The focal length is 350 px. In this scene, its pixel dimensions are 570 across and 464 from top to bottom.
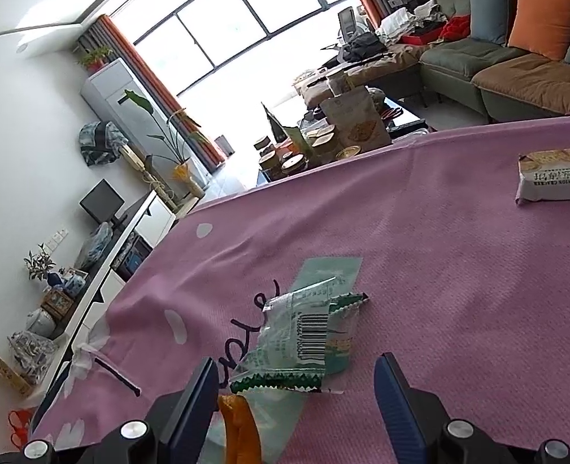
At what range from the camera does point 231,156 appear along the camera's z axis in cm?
372.0

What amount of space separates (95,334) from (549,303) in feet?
1.293

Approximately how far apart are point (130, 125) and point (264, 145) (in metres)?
2.186

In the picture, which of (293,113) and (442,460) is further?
(293,113)

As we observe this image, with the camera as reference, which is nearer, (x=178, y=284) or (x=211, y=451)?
(x=211, y=451)

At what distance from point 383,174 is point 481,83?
4.167ft

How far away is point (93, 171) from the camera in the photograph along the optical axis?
2.609 meters

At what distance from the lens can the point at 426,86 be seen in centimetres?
189.9

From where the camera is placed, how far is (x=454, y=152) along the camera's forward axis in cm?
22.2

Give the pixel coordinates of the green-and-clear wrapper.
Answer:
(303, 344)

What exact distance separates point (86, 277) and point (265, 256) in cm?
204.1

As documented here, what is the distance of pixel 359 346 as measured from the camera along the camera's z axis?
0.503ft

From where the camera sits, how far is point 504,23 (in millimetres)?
1231

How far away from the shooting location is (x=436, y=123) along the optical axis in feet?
5.767

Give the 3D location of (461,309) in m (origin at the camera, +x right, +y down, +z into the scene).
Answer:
(0.078, 0.032, 0.137)

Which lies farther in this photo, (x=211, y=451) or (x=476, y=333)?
(x=211, y=451)

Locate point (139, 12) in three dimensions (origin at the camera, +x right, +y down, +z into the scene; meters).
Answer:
(-1.651, -2.583, 3.167)

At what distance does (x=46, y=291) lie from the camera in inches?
67.16
